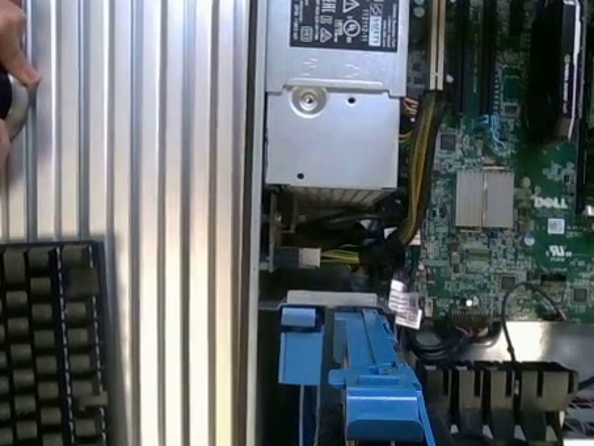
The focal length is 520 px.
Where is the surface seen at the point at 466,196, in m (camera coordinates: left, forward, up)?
(-0.127, 0.380, 0.020)

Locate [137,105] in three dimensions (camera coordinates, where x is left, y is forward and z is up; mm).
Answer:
(125, 426, 92)

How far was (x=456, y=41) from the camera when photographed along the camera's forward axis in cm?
38.8

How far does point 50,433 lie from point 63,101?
25.4 centimetres

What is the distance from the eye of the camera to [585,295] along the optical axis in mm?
383

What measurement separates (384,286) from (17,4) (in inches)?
13.68

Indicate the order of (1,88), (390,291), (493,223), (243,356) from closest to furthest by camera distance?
(243,356), (390,291), (493,223), (1,88)

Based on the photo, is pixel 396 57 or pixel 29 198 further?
pixel 29 198

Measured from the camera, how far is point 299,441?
0.280 metres

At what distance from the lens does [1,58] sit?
0.398 meters

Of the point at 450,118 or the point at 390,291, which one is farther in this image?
the point at 450,118

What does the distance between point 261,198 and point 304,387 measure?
0.352ft

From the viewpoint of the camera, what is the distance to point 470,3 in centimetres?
39.1

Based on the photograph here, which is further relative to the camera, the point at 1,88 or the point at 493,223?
the point at 1,88

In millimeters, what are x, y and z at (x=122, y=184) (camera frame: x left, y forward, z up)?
(137, 424, 30)

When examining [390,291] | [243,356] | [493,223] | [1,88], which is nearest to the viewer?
[243,356]

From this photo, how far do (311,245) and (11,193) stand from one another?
25.3 cm

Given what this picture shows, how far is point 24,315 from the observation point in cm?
39.1

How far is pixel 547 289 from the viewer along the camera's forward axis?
1.262 feet

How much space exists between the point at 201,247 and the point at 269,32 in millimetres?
214

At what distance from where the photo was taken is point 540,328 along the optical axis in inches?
15.60

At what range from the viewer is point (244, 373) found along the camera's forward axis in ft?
0.790

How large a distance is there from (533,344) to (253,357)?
0.265 metres
